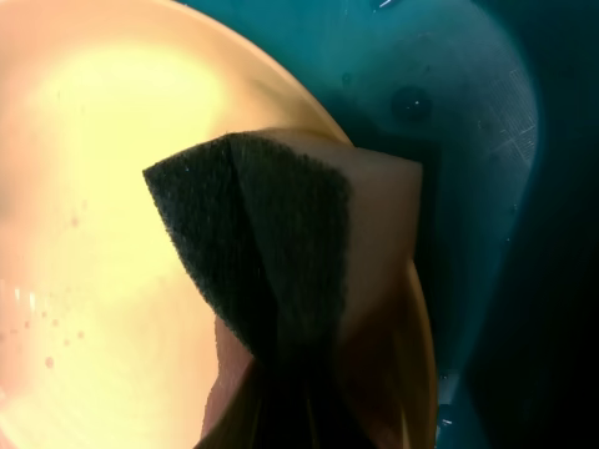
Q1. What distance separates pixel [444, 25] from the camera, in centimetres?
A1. 8.7 cm

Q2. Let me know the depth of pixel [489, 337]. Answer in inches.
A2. 3.7 in

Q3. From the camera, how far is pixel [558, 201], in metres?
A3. 0.083 m

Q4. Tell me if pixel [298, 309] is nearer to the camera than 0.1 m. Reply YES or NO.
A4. YES

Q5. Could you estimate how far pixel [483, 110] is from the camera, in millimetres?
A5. 89 mm

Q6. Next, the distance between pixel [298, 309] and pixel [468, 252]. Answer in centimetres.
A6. 4.6 cm

